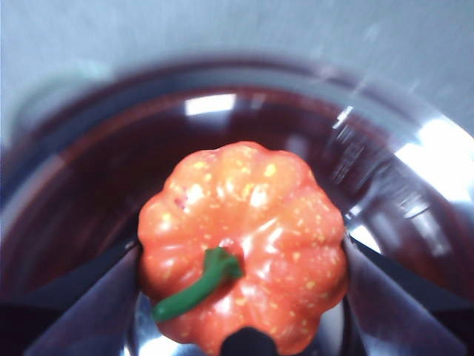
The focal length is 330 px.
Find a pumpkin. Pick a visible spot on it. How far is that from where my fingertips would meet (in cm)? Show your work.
Where the fingertips would meet: at (242, 241), depth ≈ 13.4 cm
Pumpkin: at (252, 214), depth ≈ 11.6 cm
Forward = object depth - fingertip depth = 11.6 - 13.4 = -1.8 cm
Right of the fingertips ≈ 0.3 cm
Down from the fingertips ≈ -1.3 cm
Distance = √(forward² + right² + down²) = √((-1.8)² + 0.3² + (-1.3)²) = 2.2 cm
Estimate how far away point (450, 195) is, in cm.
15.6
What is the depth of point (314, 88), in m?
0.180
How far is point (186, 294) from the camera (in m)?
0.094
